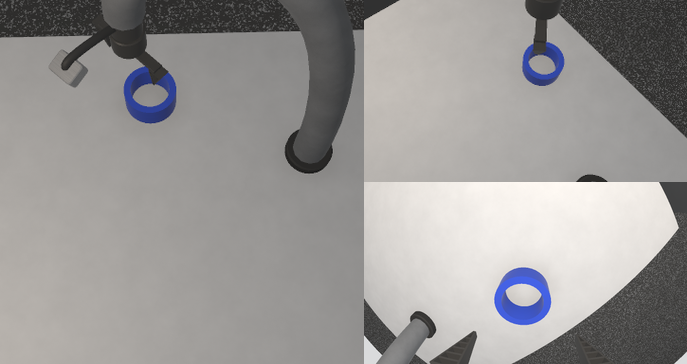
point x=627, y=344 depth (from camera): 1.517 m
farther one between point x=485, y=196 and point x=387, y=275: Point x=387, y=275
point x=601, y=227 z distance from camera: 0.255 m
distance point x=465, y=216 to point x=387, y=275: 0.321 m
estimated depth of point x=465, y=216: 0.259 m
